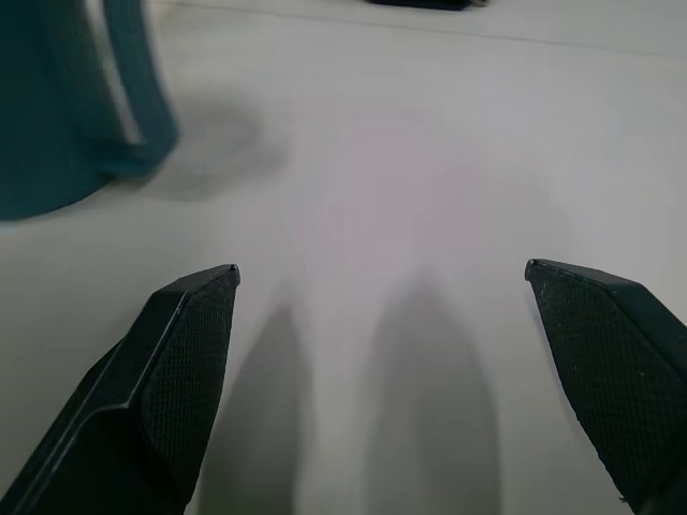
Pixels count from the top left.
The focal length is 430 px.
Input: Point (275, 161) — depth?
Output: Roughly 179 millimeters.
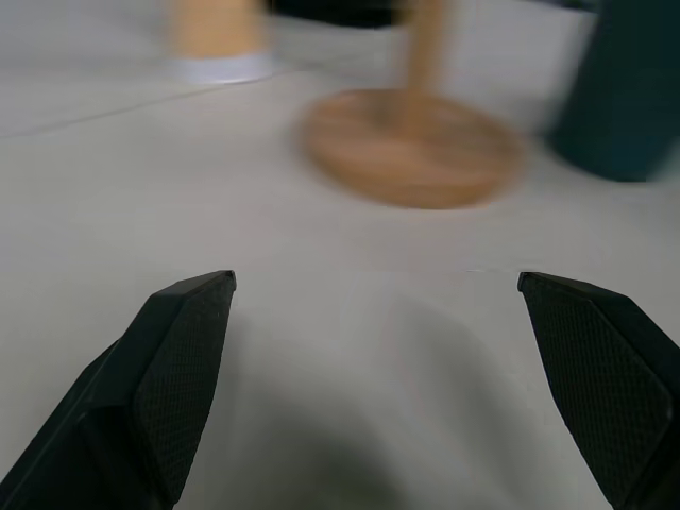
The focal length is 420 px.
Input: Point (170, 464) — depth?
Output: Roughly 66 millimeters.
